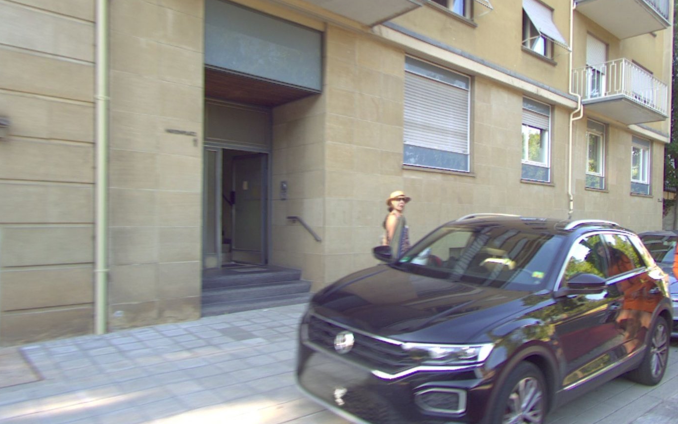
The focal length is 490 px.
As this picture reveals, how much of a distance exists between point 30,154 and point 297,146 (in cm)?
427

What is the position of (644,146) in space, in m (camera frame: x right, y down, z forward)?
(11.68, -2.40, 18.84)

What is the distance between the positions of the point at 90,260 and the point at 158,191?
45.0 inches

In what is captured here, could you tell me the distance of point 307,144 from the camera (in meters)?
8.47

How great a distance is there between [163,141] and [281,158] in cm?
302

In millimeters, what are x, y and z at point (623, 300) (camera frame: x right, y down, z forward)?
(3072, 922, 5271)

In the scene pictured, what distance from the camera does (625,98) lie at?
45.1ft

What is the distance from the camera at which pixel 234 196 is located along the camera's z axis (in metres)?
9.74

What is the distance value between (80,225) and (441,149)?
7124 millimetres

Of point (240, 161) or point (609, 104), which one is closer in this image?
point (240, 161)

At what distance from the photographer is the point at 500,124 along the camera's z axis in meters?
11.7

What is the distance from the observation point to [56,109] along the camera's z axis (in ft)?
18.0

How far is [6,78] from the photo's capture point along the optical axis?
5.21 meters

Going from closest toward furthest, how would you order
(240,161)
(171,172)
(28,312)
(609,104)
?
(28,312), (171,172), (240,161), (609,104)

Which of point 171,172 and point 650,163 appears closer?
point 171,172

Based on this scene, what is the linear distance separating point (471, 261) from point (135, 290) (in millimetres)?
4052

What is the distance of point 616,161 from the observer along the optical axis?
16.5 metres

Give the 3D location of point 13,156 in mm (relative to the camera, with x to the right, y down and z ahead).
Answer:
(-3459, -566, 5244)

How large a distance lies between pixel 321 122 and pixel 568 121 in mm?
9054

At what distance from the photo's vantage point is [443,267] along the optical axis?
12.8 ft

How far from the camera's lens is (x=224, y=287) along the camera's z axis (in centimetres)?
738

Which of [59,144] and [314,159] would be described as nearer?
[59,144]

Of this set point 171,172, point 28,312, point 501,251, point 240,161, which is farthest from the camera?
point 240,161
